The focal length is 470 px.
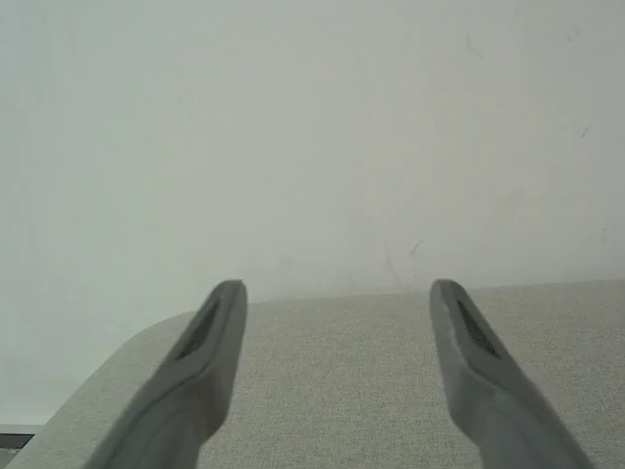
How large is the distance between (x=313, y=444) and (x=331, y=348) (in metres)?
0.114

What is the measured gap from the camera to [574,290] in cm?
42.3

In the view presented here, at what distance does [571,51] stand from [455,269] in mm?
285

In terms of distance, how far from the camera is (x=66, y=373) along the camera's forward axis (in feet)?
2.815

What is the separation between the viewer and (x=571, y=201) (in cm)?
54.1

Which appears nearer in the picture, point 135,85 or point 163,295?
point 135,85

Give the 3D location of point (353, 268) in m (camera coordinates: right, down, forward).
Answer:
(0.057, 0.047, 0.647)

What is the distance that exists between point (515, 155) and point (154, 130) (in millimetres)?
451

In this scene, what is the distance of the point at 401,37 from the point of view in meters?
0.522

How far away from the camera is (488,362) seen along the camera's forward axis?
7.6 cm

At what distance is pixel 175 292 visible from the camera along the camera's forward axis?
73.3cm

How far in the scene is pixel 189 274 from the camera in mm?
714

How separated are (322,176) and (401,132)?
11.4cm

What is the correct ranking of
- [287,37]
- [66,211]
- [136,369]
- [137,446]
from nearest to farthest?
1. [137,446]
2. [136,369]
3. [287,37]
4. [66,211]

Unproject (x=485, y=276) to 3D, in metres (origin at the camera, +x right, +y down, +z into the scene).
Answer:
(0.228, 0.056, 0.604)

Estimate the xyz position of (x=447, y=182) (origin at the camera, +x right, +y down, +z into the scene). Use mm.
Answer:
(165, -63, 570)

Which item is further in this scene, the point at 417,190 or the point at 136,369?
the point at 417,190

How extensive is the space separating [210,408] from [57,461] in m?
0.359

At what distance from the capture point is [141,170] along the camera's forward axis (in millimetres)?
663

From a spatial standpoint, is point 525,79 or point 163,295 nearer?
point 525,79

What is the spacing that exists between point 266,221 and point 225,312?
0.559 metres

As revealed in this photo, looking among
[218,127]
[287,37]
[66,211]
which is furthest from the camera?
[66,211]

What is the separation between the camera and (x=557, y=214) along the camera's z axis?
0.552m
